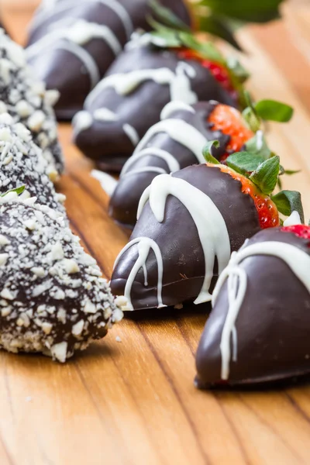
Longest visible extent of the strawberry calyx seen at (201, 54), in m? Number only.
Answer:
0.04
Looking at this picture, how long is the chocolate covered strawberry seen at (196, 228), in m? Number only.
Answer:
0.05
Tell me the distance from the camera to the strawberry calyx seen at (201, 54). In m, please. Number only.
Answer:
0.36
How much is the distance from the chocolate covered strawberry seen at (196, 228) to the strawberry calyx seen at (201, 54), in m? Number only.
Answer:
0.10
